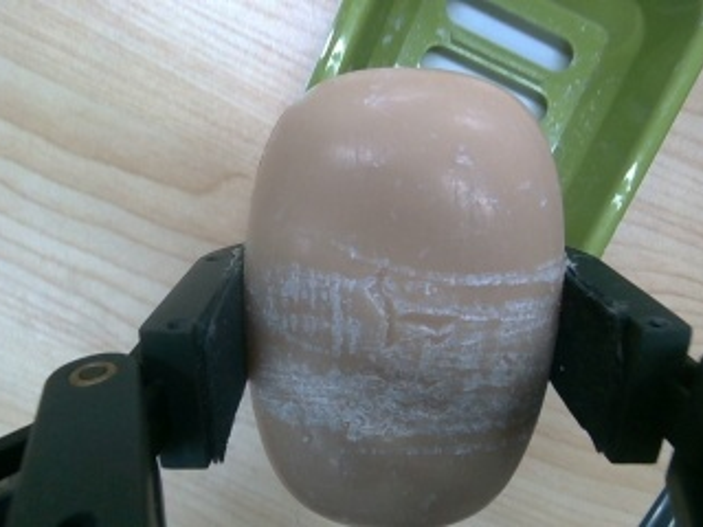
What is the distance between the camera and the green soap dish at pixel (629, 143)?
133 mm
Which one's nearer, the spot at (440, 310) or the spot at (126, 299)?
the spot at (440, 310)
How far is the spot at (396, 113) away from the green soap dish at pixel (629, 143)?
99 mm
please estimate depth for the spot at (396, 113)
68 mm
